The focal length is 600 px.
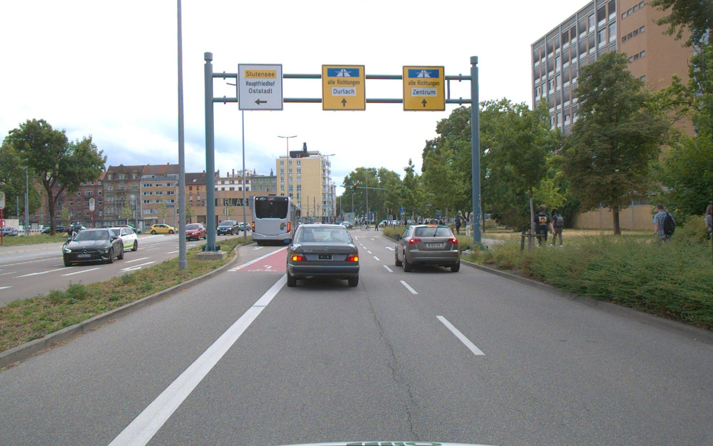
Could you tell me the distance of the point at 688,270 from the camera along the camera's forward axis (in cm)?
835

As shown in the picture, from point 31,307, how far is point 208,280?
586 centimetres

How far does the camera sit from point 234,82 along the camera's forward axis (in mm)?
23359

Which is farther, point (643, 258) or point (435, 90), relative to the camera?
point (435, 90)

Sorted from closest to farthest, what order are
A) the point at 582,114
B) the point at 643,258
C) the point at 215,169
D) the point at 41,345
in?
the point at 41,345
the point at 643,258
the point at 215,169
the point at 582,114

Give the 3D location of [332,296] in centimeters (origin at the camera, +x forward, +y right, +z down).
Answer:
(1232, -60, 151)

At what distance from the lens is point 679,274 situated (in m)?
8.26

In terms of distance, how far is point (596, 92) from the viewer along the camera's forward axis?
129 ft

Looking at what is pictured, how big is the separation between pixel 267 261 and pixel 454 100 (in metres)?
9.77

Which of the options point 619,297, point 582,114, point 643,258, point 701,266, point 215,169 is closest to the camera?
point 701,266

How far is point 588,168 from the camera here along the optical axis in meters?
38.1

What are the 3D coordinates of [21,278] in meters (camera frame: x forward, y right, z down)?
(19.41, -11.03, 1.82)

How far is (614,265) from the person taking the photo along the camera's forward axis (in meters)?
10.5

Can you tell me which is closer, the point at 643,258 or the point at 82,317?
the point at 82,317

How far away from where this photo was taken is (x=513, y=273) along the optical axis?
53.7 feet

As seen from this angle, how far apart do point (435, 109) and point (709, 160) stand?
11067mm

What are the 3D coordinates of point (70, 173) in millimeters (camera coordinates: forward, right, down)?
(59534, -28962, -4305)

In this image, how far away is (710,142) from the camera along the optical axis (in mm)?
23528

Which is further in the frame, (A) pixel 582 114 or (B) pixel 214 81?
(A) pixel 582 114

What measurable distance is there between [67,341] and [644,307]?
8451 millimetres

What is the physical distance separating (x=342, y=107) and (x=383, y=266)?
265 inches

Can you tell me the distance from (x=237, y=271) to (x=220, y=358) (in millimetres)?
11894

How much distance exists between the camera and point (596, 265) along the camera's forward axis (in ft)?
37.8
